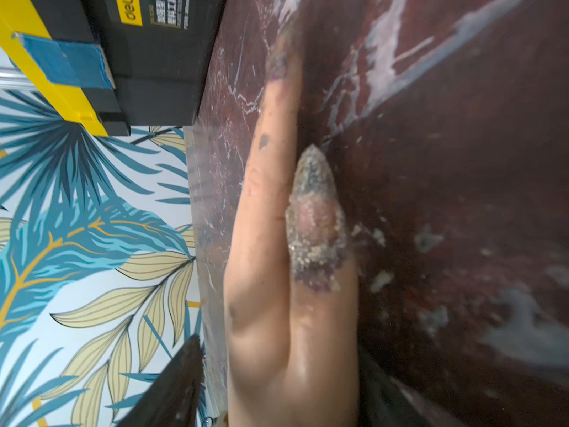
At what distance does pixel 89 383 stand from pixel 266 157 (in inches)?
30.98

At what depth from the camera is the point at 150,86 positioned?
278mm

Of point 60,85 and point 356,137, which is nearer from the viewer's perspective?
point 356,137

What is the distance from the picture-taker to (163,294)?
0.649m

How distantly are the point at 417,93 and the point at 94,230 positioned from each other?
0.742 meters

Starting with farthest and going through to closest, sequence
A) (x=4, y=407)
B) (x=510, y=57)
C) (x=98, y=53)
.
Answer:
1. (x=4, y=407)
2. (x=98, y=53)
3. (x=510, y=57)

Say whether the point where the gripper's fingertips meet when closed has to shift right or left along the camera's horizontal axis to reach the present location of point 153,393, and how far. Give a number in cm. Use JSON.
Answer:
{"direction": "left", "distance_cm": 3.1}

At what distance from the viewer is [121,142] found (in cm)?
62.8

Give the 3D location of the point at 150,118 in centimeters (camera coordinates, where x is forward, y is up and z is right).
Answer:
(34.7, 13.3, -20.2)

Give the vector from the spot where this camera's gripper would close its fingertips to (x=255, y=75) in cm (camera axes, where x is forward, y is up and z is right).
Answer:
(6.3, 13.5, -1.4)

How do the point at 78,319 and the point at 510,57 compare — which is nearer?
the point at 510,57

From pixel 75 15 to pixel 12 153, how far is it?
60.8 centimetres

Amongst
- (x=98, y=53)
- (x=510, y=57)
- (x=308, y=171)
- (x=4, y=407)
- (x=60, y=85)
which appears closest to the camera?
(x=510, y=57)

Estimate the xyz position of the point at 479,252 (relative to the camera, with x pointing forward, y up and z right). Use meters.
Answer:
(0.057, -0.008, 0.043)

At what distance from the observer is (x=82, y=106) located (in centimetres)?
27.2

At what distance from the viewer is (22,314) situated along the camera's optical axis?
1.683ft

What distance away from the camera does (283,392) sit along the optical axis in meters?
0.068

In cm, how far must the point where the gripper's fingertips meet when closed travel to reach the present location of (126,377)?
73.2

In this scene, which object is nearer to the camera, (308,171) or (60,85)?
(308,171)

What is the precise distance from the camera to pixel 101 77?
227 millimetres

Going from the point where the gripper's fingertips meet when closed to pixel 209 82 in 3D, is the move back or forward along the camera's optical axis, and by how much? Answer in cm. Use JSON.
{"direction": "forward", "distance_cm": 18.7}

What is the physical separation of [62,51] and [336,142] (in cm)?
25.1

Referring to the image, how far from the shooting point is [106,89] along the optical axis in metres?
0.247

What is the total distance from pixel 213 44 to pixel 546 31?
0.887 ft

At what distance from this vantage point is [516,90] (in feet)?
0.158

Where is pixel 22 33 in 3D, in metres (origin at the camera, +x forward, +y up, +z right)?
(0.168, 0.128, -0.200)
